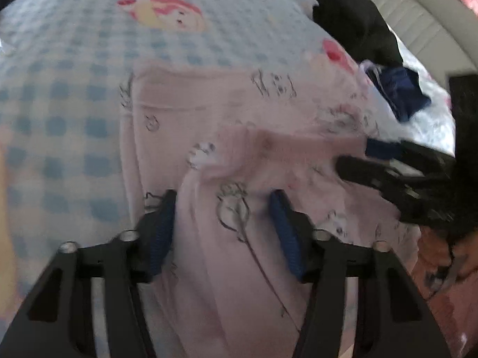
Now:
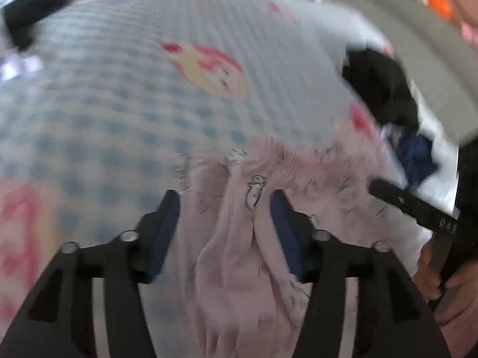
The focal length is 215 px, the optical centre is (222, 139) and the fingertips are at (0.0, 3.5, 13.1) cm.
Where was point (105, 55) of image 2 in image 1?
[61, 18]
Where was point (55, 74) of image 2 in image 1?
[15, 44]
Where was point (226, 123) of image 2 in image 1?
[181, 50]
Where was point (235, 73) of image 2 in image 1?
[192, 14]
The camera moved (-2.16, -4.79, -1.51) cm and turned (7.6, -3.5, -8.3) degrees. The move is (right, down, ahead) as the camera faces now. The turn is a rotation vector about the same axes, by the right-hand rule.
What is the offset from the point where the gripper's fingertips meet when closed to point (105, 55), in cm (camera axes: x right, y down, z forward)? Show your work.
Same point in image 1: (61, 18)
Lens distortion: too large to triangulate
Depth ≈ 23.3 cm
Right of the camera ≈ -15.2 cm
Down from the camera ≈ -10.9 cm
From the fingertips = (right, down, depth) − fingertips = (-15.2, -10.9, 23.3) − (0.0, 3.5, 13.1) = (-15.2, -14.4, 10.2) cm
Is that point where the fingertips would close? no
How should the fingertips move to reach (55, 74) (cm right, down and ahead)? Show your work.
Same point in image 1: (15, 44)
Lens distortion: too large to triangulate
Depth ≈ 18.8 cm
Right of the camera ≈ -19.8 cm
Down from the camera ≈ -7.7 cm
From the fingertips = (right, down, depth) − fingertips = (-19.8, -7.7, 18.8) − (0.0, 3.5, 13.1) = (-19.8, -11.2, 5.7) cm
Is that point where the fingertips would close? no
